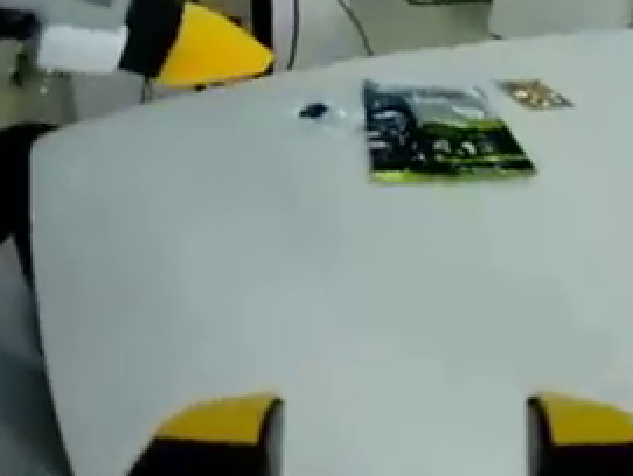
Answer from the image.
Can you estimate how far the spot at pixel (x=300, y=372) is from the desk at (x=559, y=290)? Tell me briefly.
Close to 14.6 centimeters.
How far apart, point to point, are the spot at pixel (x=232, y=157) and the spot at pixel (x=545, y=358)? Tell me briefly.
Roughly 24.4 centimeters.
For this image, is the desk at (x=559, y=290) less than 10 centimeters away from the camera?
no
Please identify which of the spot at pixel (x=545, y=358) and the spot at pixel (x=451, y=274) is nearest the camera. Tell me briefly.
It looks like the spot at pixel (x=545, y=358) is nearer.
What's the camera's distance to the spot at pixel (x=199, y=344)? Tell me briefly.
Somewhere near 22.4 centimeters.
